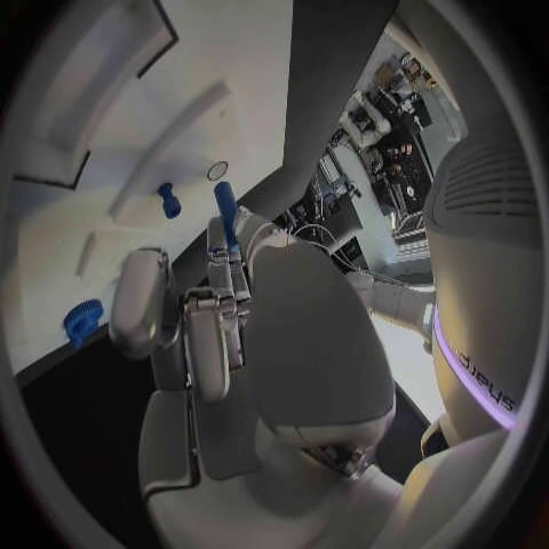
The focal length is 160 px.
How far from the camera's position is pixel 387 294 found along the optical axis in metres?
0.35

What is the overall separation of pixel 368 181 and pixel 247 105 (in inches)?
128.87

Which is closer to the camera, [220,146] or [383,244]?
[220,146]

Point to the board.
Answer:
(69, 172)

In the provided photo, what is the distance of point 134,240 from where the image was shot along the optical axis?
115 millimetres

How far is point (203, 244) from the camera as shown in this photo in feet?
0.99

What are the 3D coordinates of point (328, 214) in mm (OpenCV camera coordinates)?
(581, -475, 1450)

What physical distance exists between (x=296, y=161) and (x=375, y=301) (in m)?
0.36

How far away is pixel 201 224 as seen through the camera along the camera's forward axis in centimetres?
21.3

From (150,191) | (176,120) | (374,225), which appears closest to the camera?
(176,120)

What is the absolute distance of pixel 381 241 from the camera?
2.60 metres

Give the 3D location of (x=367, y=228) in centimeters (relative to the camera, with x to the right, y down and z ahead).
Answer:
(183.5, -68.5, 254.8)

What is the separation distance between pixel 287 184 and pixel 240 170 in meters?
0.20

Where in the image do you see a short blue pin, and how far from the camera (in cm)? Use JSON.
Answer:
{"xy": [169, 200], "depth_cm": 9.5}

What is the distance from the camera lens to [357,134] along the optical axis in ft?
5.86

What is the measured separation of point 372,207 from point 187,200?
10.713 ft

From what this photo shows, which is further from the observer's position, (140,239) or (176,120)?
(140,239)

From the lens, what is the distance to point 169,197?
0.10 meters

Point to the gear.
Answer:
(82, 319)

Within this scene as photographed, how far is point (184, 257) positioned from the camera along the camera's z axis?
0.29 meters
